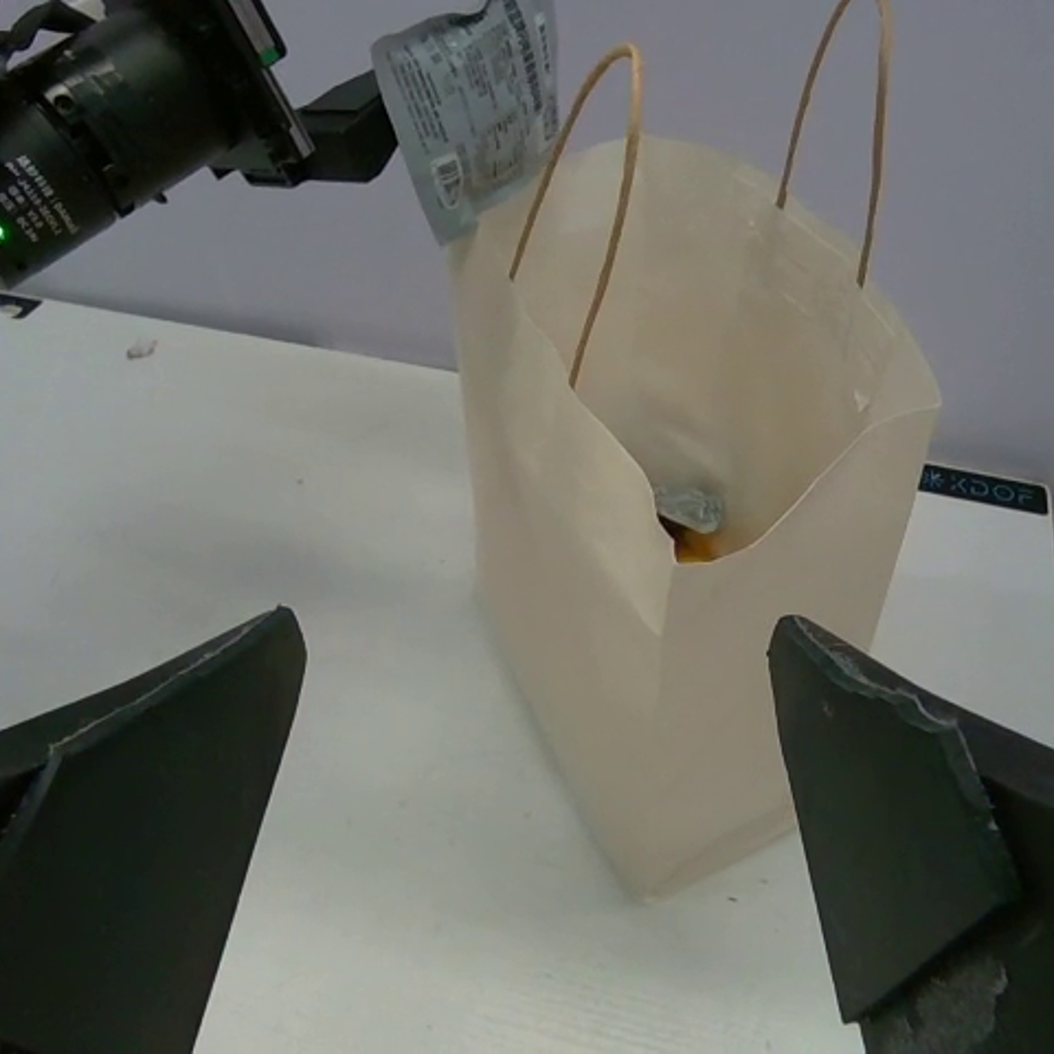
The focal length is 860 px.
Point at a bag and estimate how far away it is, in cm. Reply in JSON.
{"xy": [758, 378], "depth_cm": 46.9}
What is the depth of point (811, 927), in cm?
47.5
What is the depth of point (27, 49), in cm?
30.7
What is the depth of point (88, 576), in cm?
64.9
